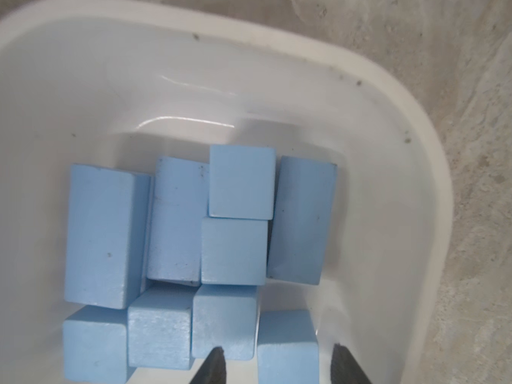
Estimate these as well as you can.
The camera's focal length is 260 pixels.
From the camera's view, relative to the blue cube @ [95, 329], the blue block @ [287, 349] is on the right.
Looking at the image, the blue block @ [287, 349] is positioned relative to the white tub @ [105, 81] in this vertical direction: down.
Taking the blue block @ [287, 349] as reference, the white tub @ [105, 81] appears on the left side in the photo.
